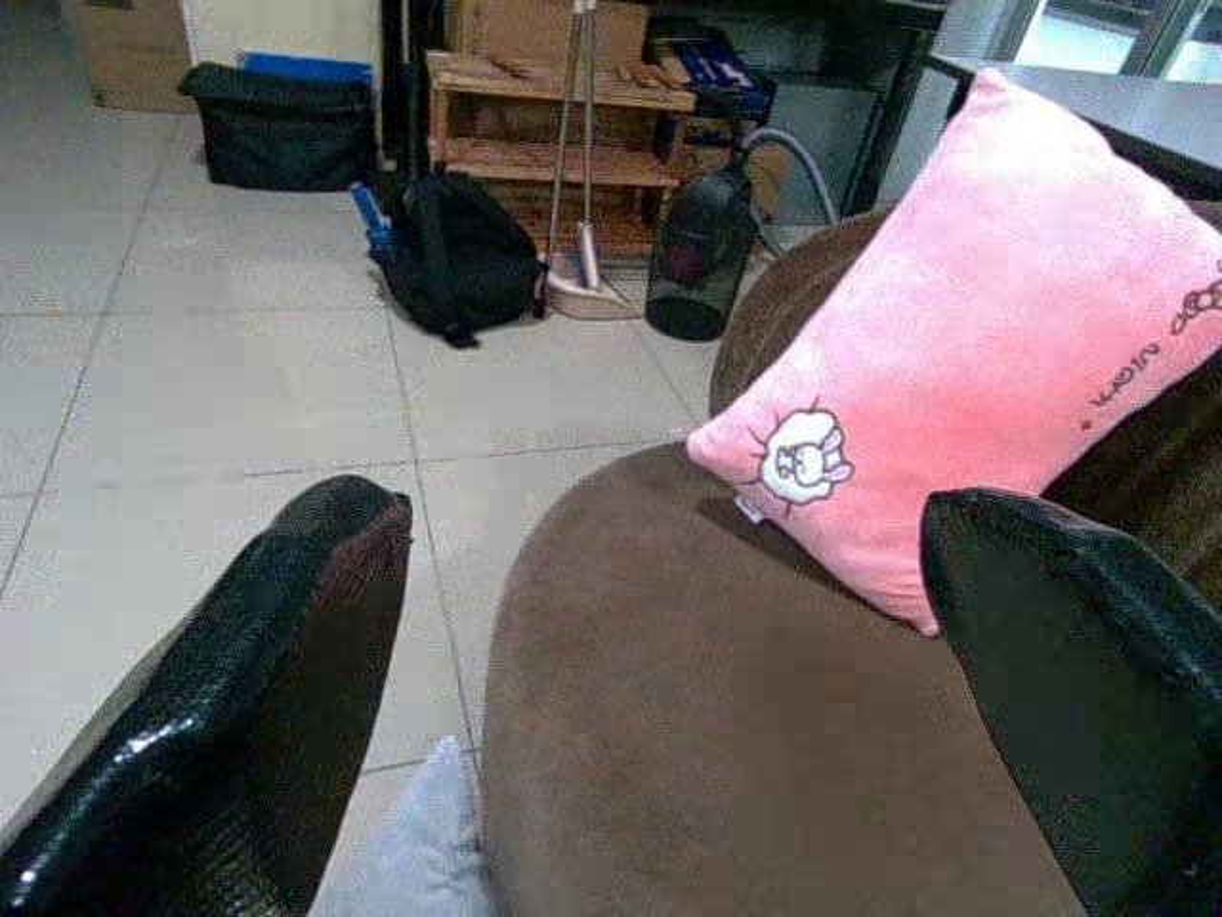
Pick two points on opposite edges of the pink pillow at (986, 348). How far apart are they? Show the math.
True size ~ 34.6 cm
Opposite edges: (816, 557), (1134, 168)
Apparent size = sqrt((1134 - 816)**2 + (557 - 168)**2) = 502 px
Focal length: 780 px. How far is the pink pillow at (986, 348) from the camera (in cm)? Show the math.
Distance = focal length * true size / apparent size = 780 * 34.6 / 502 = 53.8 cm
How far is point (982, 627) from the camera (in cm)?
9.1
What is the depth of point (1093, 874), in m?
0.074
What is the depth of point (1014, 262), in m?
0.532
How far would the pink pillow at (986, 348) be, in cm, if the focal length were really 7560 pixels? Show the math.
Distance = focal length * true size / apparent size = 7560 * 34.6 / 502 = 521.1 cm
